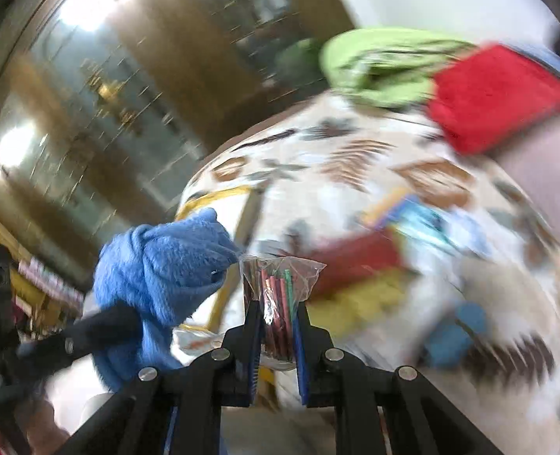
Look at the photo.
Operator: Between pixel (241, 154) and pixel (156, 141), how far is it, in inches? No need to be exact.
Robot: About 30 inches.
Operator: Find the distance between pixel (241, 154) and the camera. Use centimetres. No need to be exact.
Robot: 67 centimetres, roughly.
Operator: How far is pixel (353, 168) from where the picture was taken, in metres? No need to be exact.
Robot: Depth: 0.41 metres.
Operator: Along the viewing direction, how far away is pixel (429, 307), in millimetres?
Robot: I'd say 216 millimetres.
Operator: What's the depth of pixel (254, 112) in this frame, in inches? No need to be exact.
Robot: It's 44 inches away.
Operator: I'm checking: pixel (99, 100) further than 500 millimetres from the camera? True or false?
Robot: True.
